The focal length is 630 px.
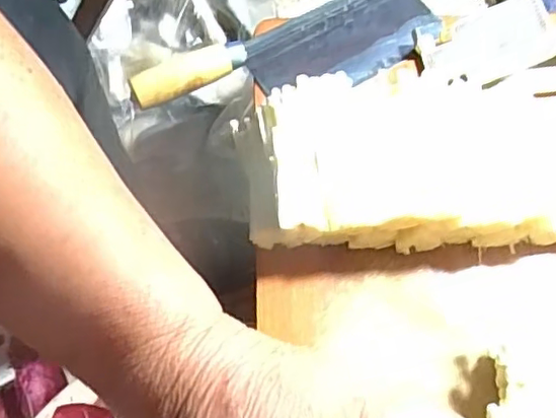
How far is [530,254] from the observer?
0.461 m

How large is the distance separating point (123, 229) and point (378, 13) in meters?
0.414

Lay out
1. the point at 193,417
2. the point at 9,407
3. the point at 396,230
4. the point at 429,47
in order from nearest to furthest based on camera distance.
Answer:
the point at 193,417
the point at 396,230
the point at 429,47
the point at 9,407

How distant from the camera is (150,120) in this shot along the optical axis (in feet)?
2.253

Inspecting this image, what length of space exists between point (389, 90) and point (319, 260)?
0.424 feet

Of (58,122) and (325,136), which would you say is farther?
(325,136)

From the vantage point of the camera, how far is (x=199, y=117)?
68.2cm

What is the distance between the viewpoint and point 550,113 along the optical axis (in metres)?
0.501

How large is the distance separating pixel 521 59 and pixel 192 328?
0.381 metres

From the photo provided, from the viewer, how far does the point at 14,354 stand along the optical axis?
2.191 ft

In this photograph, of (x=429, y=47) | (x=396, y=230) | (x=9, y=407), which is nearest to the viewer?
(x=396, y=230)

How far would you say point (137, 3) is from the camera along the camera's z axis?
704mm

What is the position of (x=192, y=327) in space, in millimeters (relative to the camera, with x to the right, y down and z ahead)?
(-28, 38, 205)

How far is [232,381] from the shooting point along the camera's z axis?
7.63 inches

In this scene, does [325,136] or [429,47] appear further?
[429,47]

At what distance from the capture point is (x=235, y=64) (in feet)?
1.721

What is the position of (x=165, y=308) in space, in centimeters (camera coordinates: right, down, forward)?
(-3.6, 3.2, 20.2)

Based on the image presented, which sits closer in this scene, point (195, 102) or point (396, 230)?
point (396, 230)

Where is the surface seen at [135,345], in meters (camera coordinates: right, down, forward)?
(-0.046, 0.043, 0.201)

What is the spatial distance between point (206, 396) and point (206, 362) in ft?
0.035

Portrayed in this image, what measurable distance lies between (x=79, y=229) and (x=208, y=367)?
0.198 feet

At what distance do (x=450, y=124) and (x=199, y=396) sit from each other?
1.031ft

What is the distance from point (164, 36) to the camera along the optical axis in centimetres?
67.7
